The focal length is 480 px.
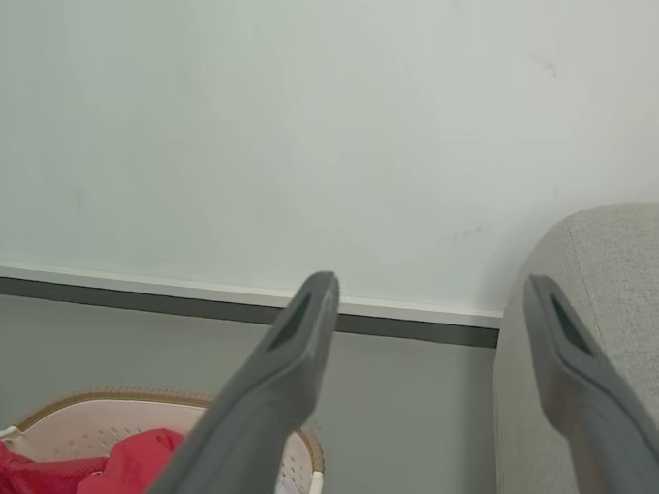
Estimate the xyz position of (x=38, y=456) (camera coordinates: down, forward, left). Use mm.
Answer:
(201, 503, 275)

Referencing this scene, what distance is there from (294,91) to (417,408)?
0.442 meters

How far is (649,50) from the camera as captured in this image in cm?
44.2

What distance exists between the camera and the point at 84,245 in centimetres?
81.3

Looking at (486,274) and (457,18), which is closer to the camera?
(457,18)

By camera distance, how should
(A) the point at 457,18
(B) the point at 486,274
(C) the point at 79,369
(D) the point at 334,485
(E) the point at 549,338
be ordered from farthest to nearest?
(C) the point at 79,369 → (B) the point at 486,274 → (D) the point at 334,485 → (A) the point at 457,18 → (E) the point at 549,338

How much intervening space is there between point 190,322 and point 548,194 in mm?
592

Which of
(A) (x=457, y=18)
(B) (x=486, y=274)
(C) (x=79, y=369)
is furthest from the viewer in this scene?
(C) (x=79, y=369)

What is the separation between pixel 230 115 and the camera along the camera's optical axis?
2.054 ft

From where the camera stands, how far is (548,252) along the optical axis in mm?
415

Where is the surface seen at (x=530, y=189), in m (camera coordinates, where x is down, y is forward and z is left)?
(-0.074, 0.561, -0.250)

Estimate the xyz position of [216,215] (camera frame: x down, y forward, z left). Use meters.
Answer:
(-0.044, 0.716, 0.155)

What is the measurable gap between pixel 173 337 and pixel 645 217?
27.20 inches

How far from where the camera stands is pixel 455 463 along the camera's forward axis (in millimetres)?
564

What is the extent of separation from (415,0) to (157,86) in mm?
332

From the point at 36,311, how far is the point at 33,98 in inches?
14.31

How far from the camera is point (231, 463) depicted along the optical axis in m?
0.070

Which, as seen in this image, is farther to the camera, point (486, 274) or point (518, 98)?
point (486, 274)

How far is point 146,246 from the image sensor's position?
783 millimetres

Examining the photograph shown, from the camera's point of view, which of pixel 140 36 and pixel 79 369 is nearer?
pixel 140 36

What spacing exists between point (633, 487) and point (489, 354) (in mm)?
695

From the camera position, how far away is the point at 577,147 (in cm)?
51.8

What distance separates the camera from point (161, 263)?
2.610 feet
